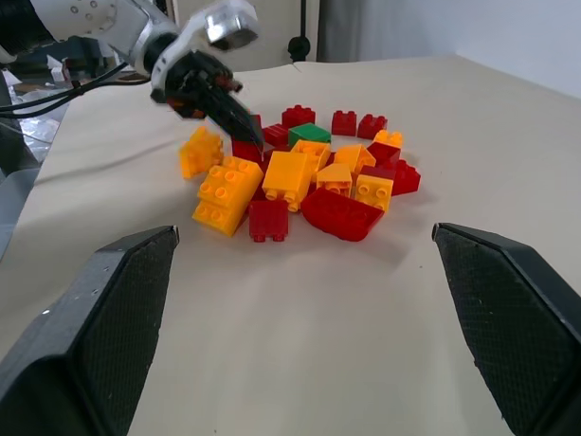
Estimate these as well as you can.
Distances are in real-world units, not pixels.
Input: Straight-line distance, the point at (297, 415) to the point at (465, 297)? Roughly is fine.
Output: Somewhere around 136 mm.
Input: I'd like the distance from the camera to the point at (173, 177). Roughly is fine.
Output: Close to 384 mm.
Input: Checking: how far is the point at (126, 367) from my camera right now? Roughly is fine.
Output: Roughly 69 mm from the viewpoint.
